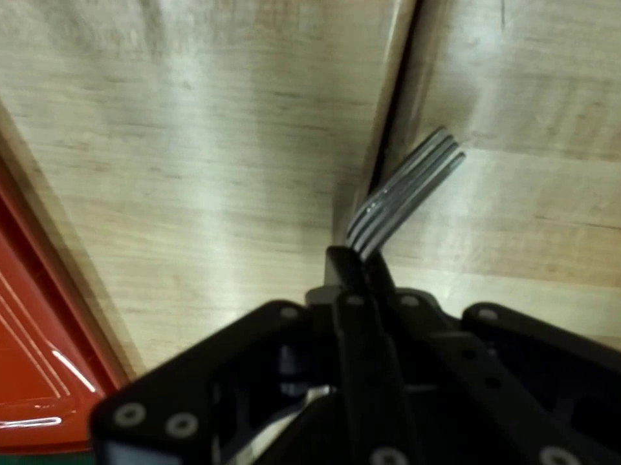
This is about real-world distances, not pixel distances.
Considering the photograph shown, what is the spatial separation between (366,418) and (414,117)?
11.2 cm

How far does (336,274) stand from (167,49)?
89mm

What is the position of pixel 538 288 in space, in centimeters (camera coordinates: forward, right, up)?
(20.9, 9.6, -2.4)

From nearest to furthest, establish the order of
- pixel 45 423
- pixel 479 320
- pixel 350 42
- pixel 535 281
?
1. pixel 479 320
2. pixel 350 42
3. pixel 535 281
4. pixel 45 423

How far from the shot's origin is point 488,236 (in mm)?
192

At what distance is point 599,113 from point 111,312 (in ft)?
0.67

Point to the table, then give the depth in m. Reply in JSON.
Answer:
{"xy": [213, 161], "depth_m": 0.167}

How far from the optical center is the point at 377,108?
159 mm

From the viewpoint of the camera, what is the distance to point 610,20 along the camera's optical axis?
14.8 centimetres

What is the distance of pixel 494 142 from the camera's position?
16.9 centimetres

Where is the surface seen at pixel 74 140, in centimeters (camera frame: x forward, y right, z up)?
(16.1, -8.3, 3.2)

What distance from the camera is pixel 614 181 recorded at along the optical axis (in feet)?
0.59

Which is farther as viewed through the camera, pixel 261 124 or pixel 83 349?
pixel 83 349

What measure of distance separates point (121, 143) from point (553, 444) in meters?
0.15

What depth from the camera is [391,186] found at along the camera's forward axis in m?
0.16

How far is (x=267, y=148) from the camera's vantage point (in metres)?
0.17

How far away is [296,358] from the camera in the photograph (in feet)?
0.39

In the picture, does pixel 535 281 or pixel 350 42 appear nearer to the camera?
pixel 350 42
